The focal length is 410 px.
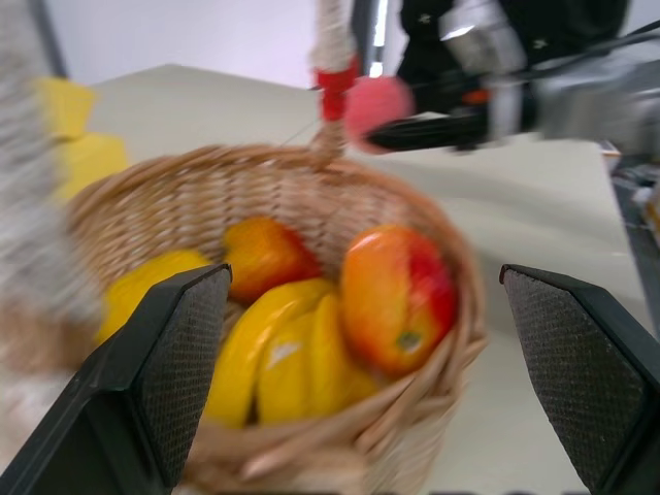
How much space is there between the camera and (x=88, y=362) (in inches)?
2.56

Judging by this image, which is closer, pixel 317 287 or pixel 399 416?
pixel 399 416

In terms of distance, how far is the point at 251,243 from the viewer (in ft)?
0.844

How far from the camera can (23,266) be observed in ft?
0.248

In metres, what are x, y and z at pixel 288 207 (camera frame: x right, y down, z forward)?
(-0.028, -0.028, 0.275)

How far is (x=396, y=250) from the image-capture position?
0.182m

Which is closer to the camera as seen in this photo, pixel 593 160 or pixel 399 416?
pixel 399 416

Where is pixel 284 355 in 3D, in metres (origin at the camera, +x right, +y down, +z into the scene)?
(-0.022, 0.050, 0.192)

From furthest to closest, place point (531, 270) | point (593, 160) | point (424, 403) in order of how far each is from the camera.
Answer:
point (593, 160)
point (424, 403)
point (531, 270)

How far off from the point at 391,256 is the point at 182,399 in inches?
4.82

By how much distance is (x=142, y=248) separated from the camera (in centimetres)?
23.7

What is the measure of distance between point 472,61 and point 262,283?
0.194 meters

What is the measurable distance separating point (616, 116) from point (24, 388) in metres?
0.303

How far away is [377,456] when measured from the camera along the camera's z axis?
11.5 centimetres

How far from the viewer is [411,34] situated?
28.2 centimetres

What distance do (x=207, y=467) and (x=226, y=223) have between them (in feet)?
0.607

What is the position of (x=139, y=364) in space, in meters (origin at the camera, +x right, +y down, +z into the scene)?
(-0.029, 0.017, 0.061)

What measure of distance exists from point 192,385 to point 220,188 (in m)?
0.195

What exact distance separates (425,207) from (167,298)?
0.561 feet

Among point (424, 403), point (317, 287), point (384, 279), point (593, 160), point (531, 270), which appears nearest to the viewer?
point (531, 270)

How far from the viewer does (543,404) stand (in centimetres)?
8.6

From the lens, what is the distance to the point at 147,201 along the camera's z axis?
229 mm

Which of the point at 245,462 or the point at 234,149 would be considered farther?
the point at 234,149
